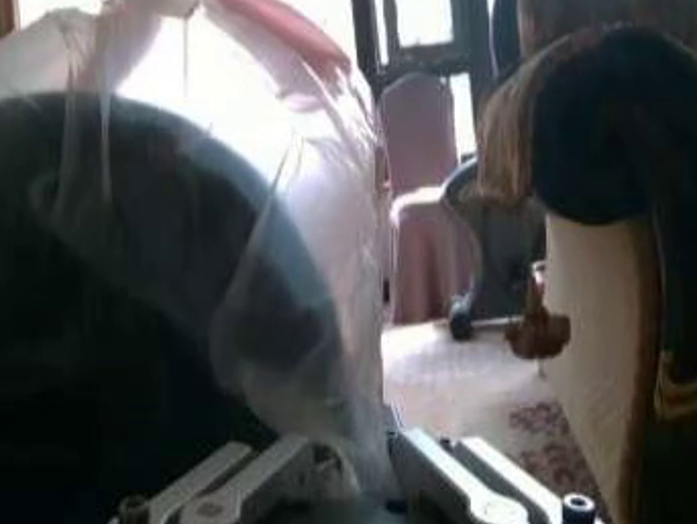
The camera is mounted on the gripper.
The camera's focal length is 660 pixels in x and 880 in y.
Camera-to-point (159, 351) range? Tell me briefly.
Roughly 200 millimeters from the viewpoint.

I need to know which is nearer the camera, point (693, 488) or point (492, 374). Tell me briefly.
Point (693, 488) is nearer the lens.

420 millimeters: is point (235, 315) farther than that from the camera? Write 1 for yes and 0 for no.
0

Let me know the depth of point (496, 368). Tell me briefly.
I'd estimate 2167 millimeters.

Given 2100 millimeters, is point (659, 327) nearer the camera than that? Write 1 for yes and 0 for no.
1

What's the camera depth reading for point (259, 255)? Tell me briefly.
Close to 196 millimeters.

